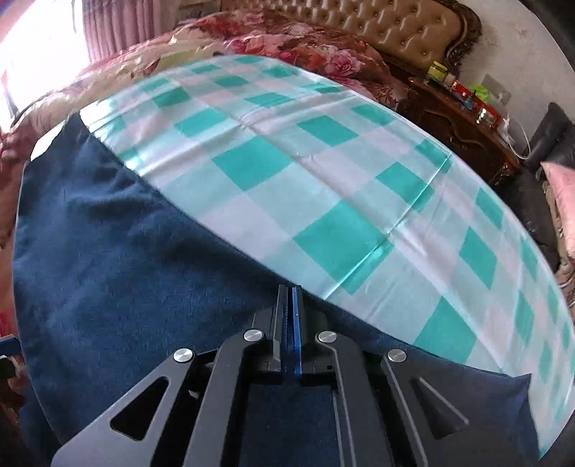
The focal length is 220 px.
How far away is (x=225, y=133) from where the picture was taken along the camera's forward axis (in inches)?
8.51

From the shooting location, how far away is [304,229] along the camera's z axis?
16.1cm

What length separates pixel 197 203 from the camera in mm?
165

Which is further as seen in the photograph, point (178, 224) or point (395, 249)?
point (395, 249)

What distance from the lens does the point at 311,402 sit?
0.093 metres

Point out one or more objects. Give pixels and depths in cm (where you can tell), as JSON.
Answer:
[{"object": "tablecloth", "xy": [323, 172], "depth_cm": 19.6}, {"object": "pants", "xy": [125, 259], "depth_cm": 12.3}, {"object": "tufted headboard", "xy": [391, 28]}, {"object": "wooden nightstand", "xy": [463, 115]}]

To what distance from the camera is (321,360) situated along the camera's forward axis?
0.069 meters

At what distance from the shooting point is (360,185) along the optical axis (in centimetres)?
19.2

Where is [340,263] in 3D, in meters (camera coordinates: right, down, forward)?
(0.035, 0.018, 0.149)

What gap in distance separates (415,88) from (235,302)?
960mm

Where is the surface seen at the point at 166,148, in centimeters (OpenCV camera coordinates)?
(-13.4, -9.7, 20.1)

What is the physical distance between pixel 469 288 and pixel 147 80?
63.8 cm

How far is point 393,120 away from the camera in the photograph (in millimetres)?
285

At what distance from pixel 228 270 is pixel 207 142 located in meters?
0.153

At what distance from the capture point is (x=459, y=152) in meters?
0.638

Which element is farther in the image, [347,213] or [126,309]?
[347,213]

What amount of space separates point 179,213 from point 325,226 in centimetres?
10.6

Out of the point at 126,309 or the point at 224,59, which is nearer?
the point at 126,309
